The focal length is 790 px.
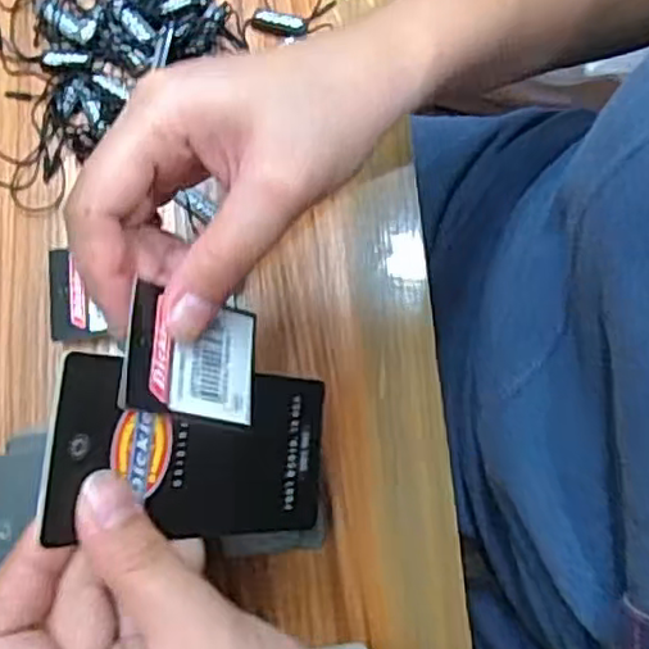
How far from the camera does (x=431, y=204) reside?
1.536 ft

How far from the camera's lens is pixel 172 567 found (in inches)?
8.33

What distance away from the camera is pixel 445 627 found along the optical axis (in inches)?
13.63

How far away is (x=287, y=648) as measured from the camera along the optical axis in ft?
0.700

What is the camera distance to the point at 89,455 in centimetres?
21.4

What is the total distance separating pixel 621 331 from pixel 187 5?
0.764 ft

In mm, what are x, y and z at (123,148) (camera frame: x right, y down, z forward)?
(-57, -50, 213)

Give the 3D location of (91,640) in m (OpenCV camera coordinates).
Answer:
(-0.061, 0.079, 0.214)

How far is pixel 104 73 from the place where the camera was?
33.9cm

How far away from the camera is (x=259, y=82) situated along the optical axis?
0.222m

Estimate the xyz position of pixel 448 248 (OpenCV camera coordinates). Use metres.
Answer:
(0.066, -0.045, 0.445)

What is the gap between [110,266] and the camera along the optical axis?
218mm

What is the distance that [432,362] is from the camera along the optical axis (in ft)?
1.222

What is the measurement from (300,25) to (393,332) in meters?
0.150

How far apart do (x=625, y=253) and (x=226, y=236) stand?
120mm

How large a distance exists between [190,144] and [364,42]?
6.6cm

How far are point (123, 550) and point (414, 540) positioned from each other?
17.4 cm
